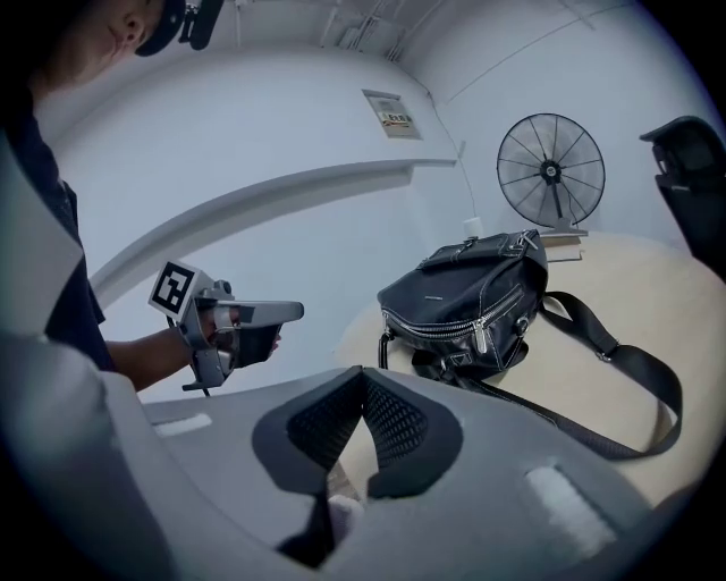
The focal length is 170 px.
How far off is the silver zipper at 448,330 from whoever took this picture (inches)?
7.5 inches
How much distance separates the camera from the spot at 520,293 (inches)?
7.0 inches
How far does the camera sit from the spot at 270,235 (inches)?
33.5 inches
